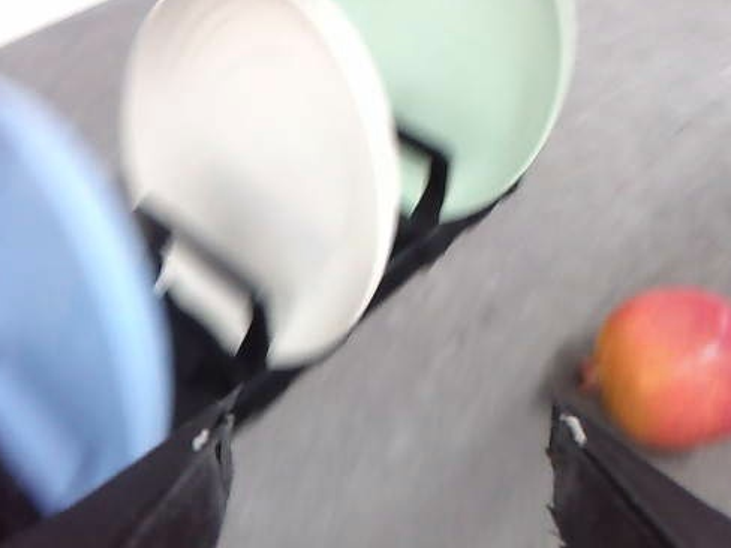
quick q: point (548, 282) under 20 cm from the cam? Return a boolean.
false
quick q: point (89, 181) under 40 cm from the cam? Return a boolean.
true
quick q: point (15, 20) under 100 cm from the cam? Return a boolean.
true
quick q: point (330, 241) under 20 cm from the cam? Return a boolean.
false
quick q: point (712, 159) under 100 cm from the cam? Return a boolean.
true
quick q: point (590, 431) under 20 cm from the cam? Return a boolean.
true
